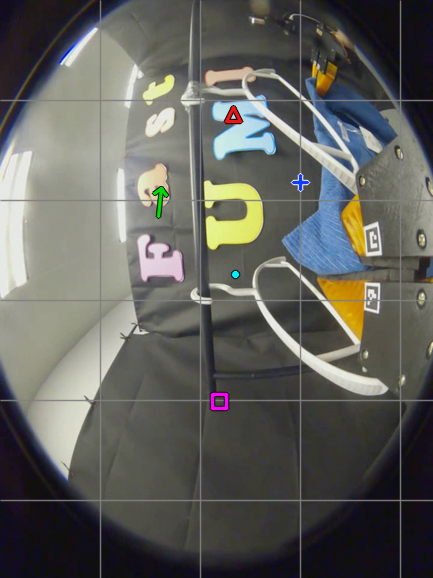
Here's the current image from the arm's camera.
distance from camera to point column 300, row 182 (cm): 65.8
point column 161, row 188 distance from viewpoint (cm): 89.5
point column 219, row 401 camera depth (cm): 77.7
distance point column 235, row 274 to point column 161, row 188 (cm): 64.6
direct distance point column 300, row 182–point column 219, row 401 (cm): 105.0
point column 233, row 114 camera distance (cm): 61.5
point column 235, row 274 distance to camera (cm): 93.2
